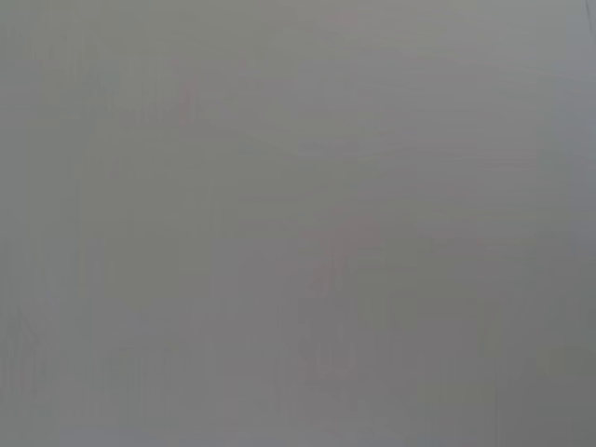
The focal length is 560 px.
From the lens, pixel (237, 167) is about 50.1 centimetres away.
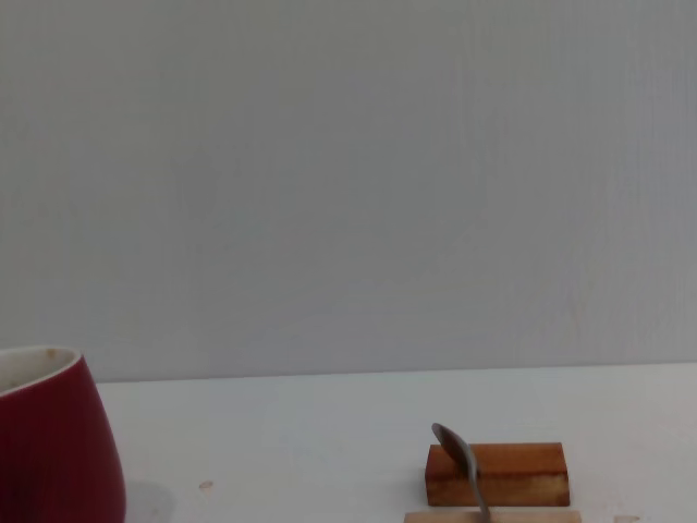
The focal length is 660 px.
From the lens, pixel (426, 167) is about 42.6 centimetres away.
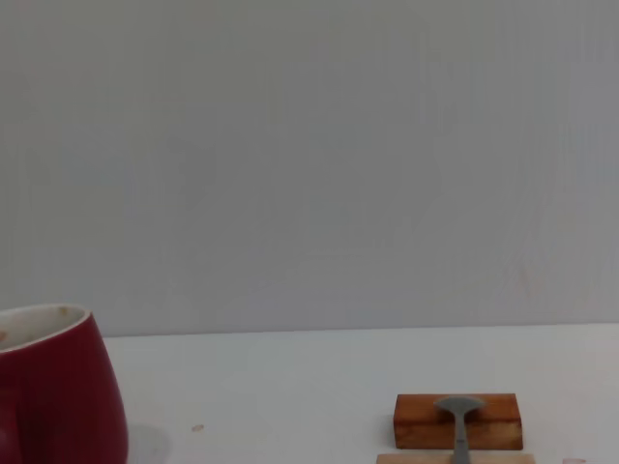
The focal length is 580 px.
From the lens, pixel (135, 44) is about 44.3 centimetres away.
